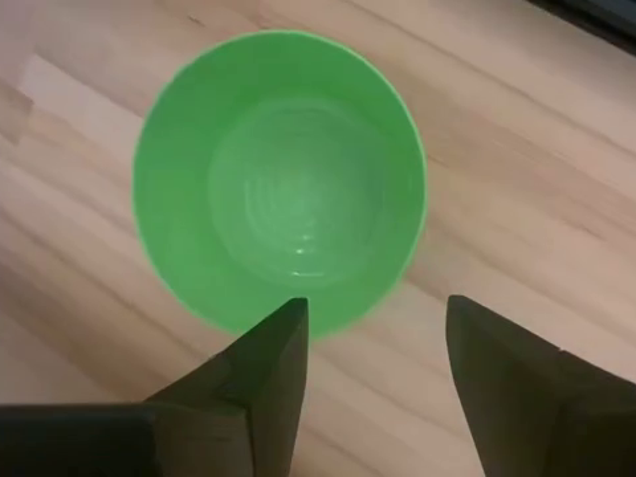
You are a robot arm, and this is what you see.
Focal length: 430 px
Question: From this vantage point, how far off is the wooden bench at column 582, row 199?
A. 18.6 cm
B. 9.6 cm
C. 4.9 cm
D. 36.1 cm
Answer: A

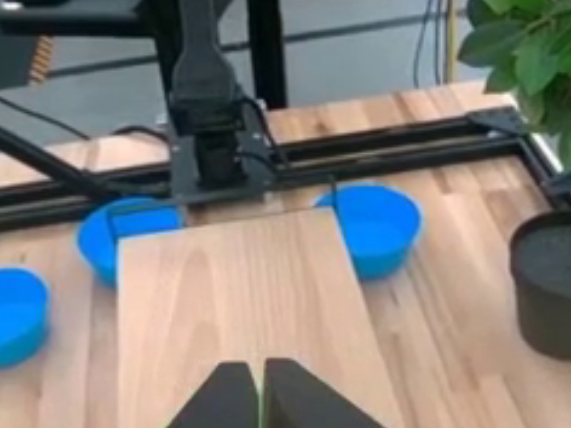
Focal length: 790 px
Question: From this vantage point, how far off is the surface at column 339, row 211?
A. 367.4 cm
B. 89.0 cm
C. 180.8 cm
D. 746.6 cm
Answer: B

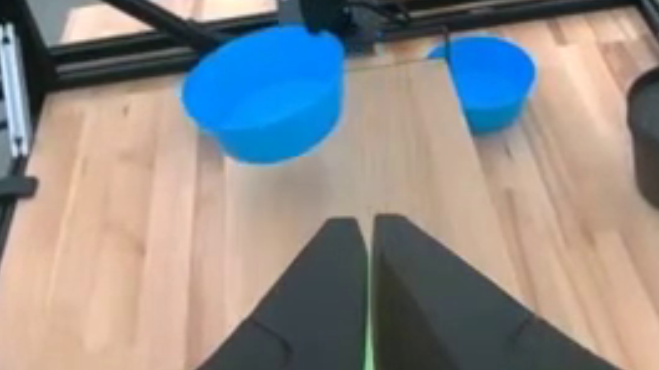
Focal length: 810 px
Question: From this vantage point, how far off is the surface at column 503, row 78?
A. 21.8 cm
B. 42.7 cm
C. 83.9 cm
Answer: C

